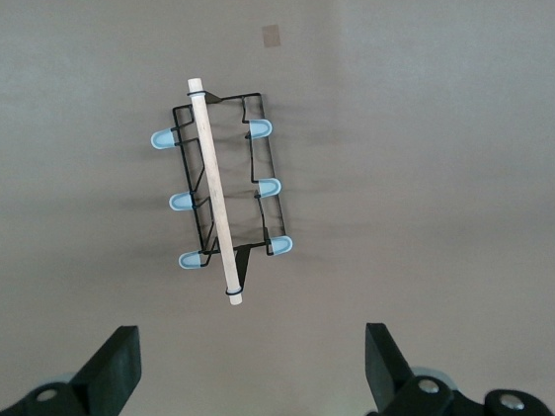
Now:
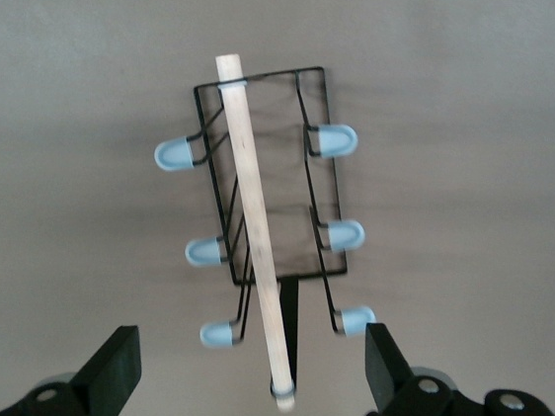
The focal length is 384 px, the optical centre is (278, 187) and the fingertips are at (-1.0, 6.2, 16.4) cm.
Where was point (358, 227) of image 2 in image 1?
[278, 182]
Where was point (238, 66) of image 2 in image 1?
[200, 85]
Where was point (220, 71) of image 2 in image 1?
[190, 87]
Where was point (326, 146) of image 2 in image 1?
[254, 132]
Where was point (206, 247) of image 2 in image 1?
[183, 198]
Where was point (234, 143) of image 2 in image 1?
[199, 128]
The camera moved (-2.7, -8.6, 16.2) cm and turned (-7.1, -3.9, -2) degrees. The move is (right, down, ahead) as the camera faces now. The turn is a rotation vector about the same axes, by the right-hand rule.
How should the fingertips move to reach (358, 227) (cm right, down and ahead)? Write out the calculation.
Same point in image 1: (278, 182)
Lens distortion: small
Without the rotation = (278, 182) rotated by (7.1, 3.9, 2) degrees = (305, 134)
Disparity in y = 134 - 227 = -93 px
Pixels from centre = 134 - 187 = -53 px
Depth = (focal length · move down - pixels from centre · move ahead) / disparity = (384 · (-8.6) - (-53) · 16.2) / (-93) = (-3302.4 - (-858.6)) / (-93) = -2443.8 / (-93) = 26.3 cm
Right of the camera = (x - centre x) · depth / focal length = (358 - 278) · 26.3 / 384 = 5.5 cm
Down from the camera = (y - centre y) · depth / focal length = (227 - 187) · 26.3 / 384 = 2.7 cm
Offset = (right, down, depth) - fingertips = (5.5, 2.7, 26.3) - (-1.0, 6.2, 16.4) = (6.5, -3.5, 9.9) cm
Between the fingers? no
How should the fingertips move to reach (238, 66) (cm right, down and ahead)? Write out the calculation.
Same point in image 1: (200, 85)
Lens distortion: small
Without the rotation = (200, 85) rotated by (7.1, 3.9, 2) degrees = (229, 31)
Disparity in y = 31 - 66 = -35 px
Pixels from centre = 31 - 187 = -156 px
Depth = (focal length · move down - pixels from centre · move ahead) / disparity = (384 · (-8.6) - (-156) · 16.2) / (-35) = (-3302.4 - (-2527.2)) / (-35) = -775.2 / (-35) = 22.1 cm
Right of the camera = (x - centre x) · depth / focal length = (238 - 278) · 22.1 / 384 = -2.3 cm
Down from the camera = (y - centre y) · depth / focal length = (66 - 187) · 22.1 / 384 = -7.0 cm
Offset = (right, down, depth) - fingertips = (-2.3, -7.0, 22.1) - (-1.0, 6.2, 16.4) = (-1.3, -13.2, 5.7) cm
Between the fingers? no
